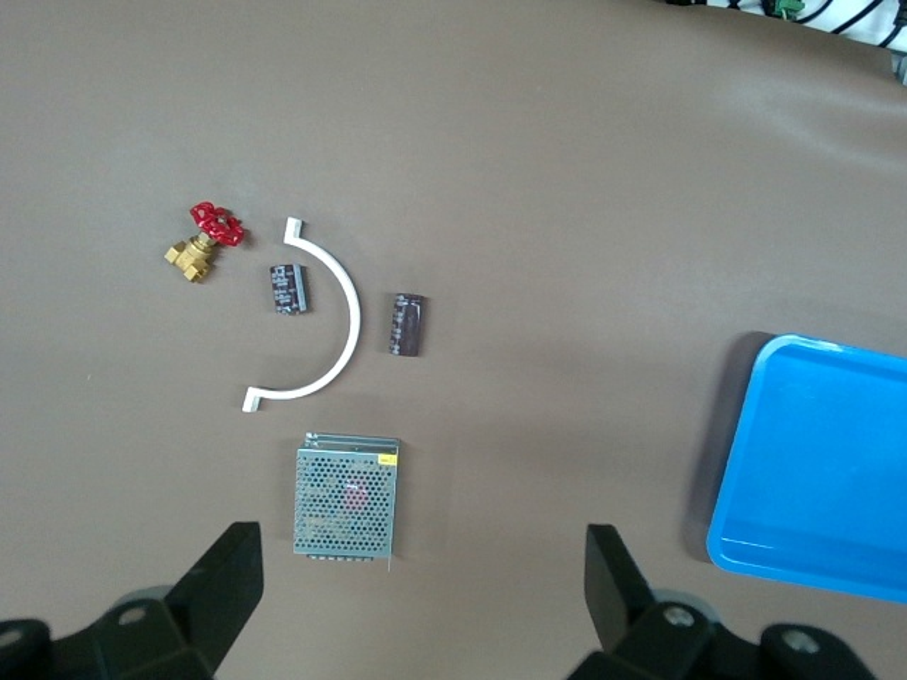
Prompt: so is the white curved bracket left of the tool tip or what
Yes or no?
Response: yes

Prompt: Tell me the along-axis distance from the gripper's tips to the white curved bracket.
Response: 38.3 cm

Prompt: tell me up or down in the wrist image to point at the white curved bracket
Response: up

